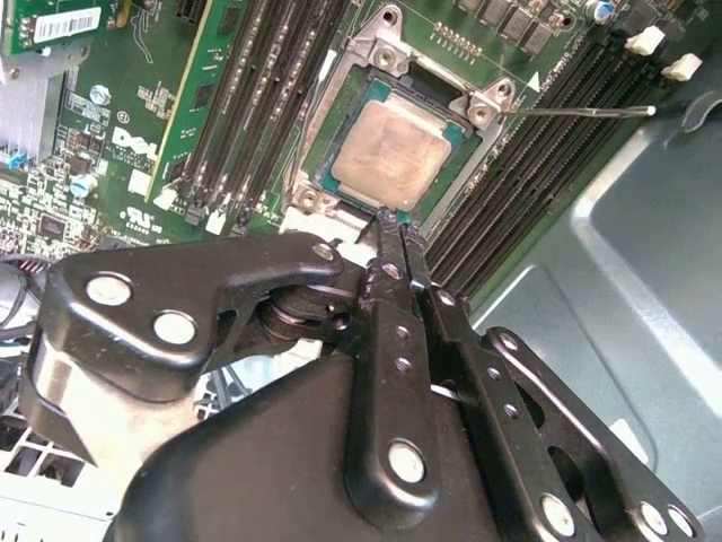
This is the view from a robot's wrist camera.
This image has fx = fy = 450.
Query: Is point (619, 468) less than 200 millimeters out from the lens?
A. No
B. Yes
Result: B
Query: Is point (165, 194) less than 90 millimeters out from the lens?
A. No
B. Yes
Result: A
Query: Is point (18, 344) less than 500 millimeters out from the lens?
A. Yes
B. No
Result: A
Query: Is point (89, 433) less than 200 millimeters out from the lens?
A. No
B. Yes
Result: B
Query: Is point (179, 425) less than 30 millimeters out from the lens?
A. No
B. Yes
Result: A
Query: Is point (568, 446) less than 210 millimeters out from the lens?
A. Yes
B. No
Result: A
